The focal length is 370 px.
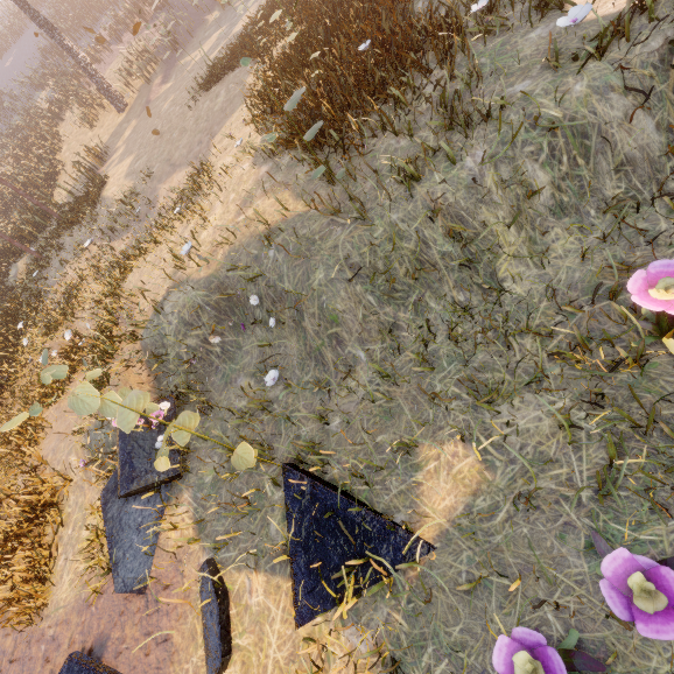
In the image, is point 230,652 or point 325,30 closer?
point 230,652

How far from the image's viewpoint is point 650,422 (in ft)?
8.20

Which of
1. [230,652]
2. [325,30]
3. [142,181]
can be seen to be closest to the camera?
[230,652]

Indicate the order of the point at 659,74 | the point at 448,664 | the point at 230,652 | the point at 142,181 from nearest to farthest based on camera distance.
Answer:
the point at 448,664 < the point at 659,74 < the point at 230,652 < the point at 142,181

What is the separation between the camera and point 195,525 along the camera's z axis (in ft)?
15.4

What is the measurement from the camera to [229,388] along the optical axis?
569cm

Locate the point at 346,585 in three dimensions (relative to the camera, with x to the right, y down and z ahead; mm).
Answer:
(83, 2016, 3096)

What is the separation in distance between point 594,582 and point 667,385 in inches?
57.5

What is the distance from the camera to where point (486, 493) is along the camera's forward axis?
304 centimetres

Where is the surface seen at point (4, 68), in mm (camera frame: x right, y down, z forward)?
(-39040, -31592, 43410)

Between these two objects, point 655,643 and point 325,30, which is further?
point 325,30

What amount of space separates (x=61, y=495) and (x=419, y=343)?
6.94m

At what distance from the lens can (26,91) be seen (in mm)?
34059

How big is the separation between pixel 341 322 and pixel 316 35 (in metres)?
6.53

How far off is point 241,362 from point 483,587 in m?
4.24

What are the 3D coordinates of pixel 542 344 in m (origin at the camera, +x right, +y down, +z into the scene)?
(1.70, 0.06, 3.06)

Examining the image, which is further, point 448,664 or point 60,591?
point 60,591

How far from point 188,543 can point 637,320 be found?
4.90m

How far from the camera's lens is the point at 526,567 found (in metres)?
2.68

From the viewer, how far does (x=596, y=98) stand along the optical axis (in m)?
3.09

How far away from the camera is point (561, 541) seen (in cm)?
259

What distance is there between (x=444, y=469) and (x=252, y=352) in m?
3.41

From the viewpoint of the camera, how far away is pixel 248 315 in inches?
215
